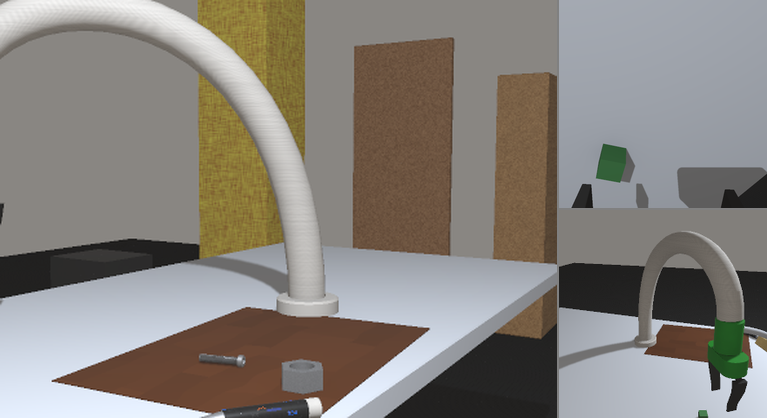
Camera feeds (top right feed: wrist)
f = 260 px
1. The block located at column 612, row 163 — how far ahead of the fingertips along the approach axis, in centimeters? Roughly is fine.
6 centimeters
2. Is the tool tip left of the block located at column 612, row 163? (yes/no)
no
